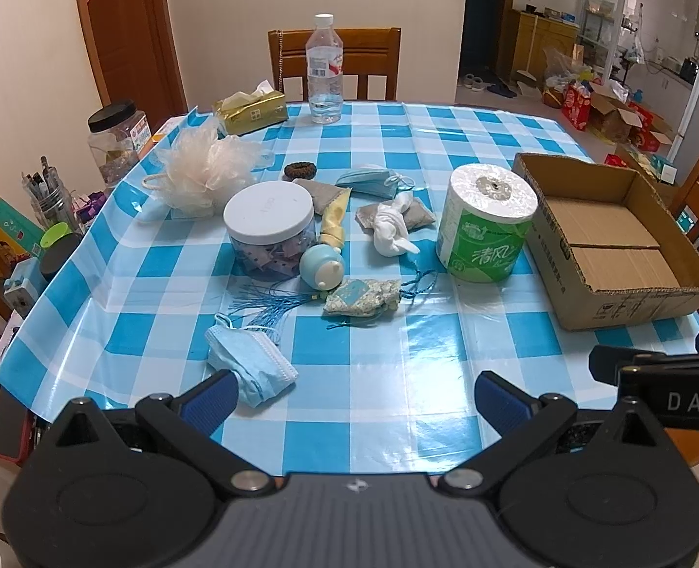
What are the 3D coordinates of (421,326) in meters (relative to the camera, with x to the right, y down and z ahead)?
(0.071, 0.042, 0.356)

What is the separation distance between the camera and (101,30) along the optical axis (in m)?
1.28

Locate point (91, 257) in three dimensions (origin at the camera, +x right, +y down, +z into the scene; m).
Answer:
(-0.308, -0.033, 0.352)

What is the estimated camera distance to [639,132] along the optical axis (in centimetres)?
235.3

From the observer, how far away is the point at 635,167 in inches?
55.84

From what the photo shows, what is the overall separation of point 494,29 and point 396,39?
3308 mm

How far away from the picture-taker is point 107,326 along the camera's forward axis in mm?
355

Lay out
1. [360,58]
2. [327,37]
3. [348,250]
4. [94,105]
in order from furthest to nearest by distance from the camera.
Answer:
1. [94,105]
2. [360,58]
3. [327,37]
4. [348,250]

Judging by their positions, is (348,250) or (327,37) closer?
(348,250)

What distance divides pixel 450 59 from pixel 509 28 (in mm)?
1945

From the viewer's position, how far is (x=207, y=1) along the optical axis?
152.0 centimetres

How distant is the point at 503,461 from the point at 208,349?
0.33 m

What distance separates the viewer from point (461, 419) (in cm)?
29.0

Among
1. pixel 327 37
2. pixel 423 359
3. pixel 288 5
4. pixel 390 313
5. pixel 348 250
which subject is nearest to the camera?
pixel 423 359

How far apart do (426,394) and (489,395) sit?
19.5cm

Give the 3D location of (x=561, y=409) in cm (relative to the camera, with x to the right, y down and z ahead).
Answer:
(5.6, 3.3, 8.0)

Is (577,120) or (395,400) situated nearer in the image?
(395,400)

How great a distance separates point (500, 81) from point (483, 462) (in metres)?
4.11

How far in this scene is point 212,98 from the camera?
79.69 inches

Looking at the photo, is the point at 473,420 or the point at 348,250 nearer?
the point at 473,420

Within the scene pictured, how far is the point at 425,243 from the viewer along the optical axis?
43.3 cm

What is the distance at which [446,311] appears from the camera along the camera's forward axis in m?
0.37

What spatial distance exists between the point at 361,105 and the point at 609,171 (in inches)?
20.42
